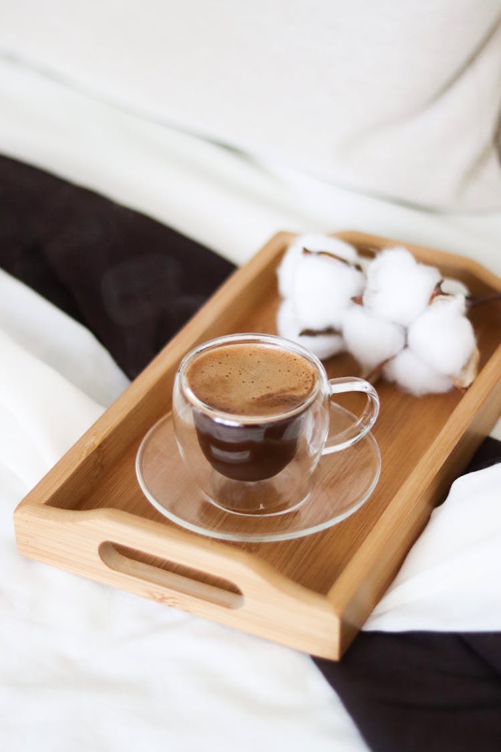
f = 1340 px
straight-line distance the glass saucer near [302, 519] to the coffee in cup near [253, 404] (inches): 3
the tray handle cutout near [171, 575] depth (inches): 27
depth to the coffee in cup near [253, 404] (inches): 28
